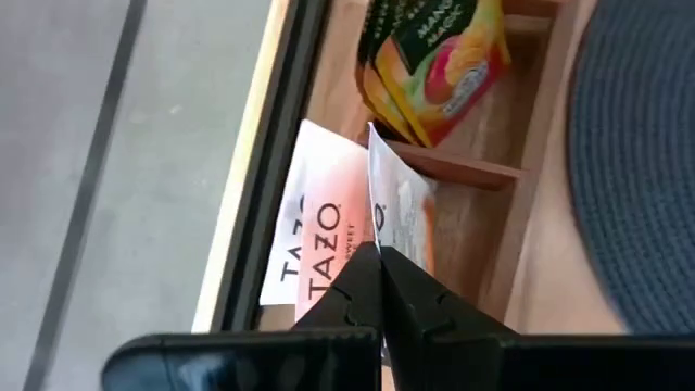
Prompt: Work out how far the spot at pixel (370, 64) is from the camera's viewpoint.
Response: 12.7cm

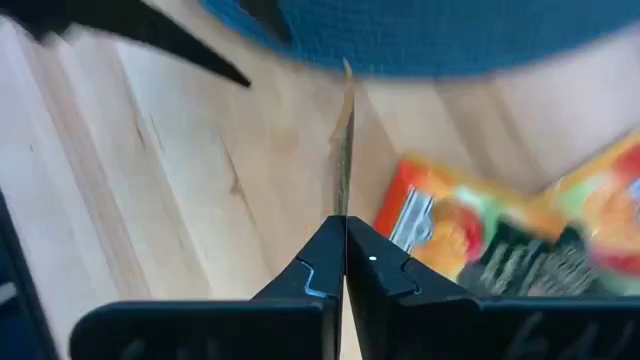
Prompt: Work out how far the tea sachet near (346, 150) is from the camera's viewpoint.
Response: 17.1cm

